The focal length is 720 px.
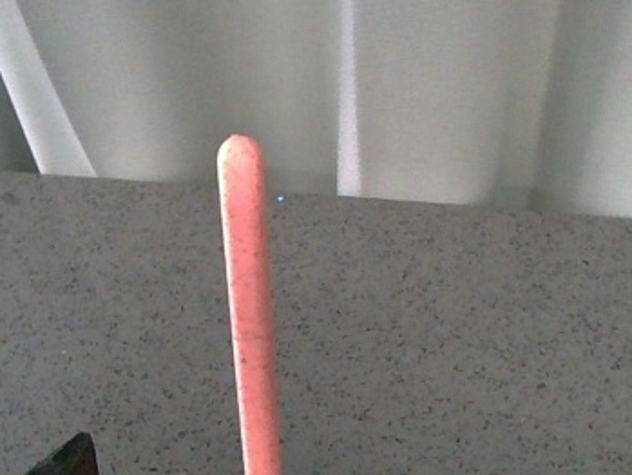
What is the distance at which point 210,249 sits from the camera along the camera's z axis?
0.41m

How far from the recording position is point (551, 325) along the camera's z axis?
35.1 cm

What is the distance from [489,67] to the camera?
1.200 ft

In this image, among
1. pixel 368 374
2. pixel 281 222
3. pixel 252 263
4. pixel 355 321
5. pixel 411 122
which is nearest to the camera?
pixel 252 263

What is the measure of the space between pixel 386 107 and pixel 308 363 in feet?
0.46

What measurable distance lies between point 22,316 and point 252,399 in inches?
11.67

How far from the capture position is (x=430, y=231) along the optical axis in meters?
0.41

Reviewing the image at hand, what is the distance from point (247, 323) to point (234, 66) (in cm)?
32.5

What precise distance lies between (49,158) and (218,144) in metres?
0.11

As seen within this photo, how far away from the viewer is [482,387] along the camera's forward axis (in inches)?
12.92

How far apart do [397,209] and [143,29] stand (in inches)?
6.72

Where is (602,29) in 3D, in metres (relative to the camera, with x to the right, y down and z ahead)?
(0.138, -0.100, 0.354)

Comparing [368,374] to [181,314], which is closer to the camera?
[368,374]

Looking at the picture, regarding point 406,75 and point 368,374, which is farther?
point 406,75

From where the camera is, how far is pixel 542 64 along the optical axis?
37.4 centimetres

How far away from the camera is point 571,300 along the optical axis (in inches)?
14.28

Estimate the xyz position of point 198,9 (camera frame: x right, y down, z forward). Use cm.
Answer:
(-6.3, -12.2, 40.0)

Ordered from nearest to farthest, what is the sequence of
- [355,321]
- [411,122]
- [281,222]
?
[355,321]
[411,122]
[281,222]

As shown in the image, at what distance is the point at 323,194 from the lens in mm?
438

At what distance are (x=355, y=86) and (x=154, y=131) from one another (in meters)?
0.13

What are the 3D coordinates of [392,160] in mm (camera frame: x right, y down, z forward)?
(43, -43, 412)

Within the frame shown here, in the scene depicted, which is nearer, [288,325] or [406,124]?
[288,325]

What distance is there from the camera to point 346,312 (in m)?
0.37
